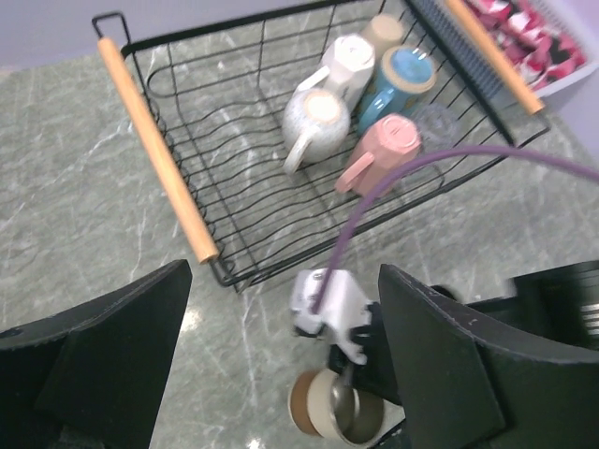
Distance from the claw tips to the pink mug at (389, 144) is estimated at 361 millimetres.
From the hand's current position, the white mug at (343, 74) is to the right.
Along where the gripper points, the separation between its tips and the white mug at (343, 74) is 406 millimetres.
